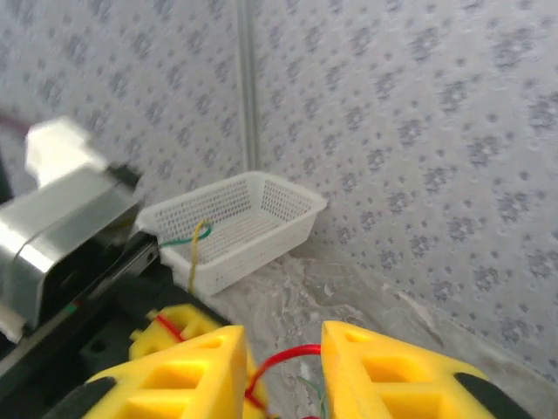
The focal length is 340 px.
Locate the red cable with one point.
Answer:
[296, 352]

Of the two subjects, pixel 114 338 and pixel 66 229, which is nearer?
pixel 66 229

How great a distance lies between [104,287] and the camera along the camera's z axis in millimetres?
154

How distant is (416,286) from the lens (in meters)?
0.644

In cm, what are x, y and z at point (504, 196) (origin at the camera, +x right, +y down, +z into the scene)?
(31.3, -1.8, 47.1)

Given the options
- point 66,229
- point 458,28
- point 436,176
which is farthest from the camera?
point 436,176

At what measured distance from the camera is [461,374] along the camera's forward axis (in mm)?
63

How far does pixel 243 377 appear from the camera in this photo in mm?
80

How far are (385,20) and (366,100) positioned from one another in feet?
0.416

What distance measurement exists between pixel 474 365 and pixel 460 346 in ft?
0.113

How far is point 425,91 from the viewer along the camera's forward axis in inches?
20.11

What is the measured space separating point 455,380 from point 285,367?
49.5 centimetres

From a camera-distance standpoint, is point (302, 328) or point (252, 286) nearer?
point (302, 328)

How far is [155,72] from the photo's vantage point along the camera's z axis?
69.0cm

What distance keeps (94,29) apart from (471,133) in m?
0.648

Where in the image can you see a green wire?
(184, 241)

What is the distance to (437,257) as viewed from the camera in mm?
587

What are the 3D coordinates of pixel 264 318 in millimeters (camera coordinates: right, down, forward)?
(-27, 190, 597)

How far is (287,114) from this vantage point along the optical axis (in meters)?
0.775
